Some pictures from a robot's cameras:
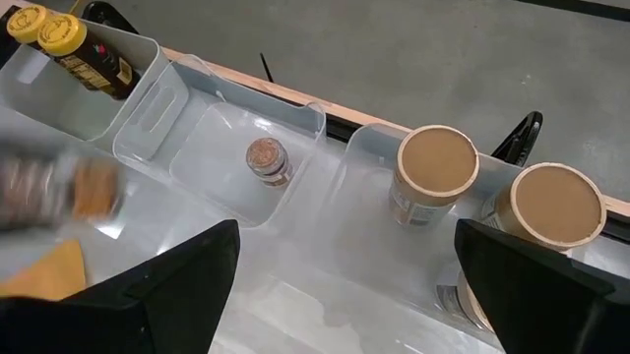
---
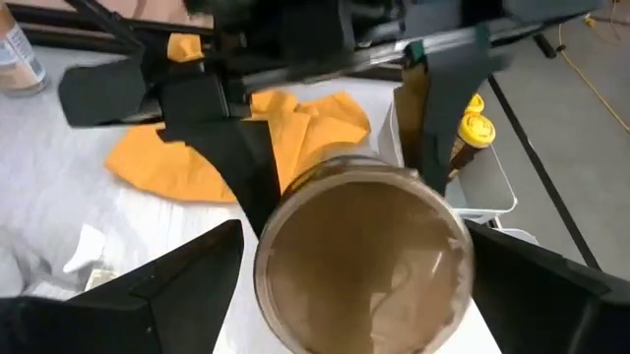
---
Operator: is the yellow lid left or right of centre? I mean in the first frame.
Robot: left
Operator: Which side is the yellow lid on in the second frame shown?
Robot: right
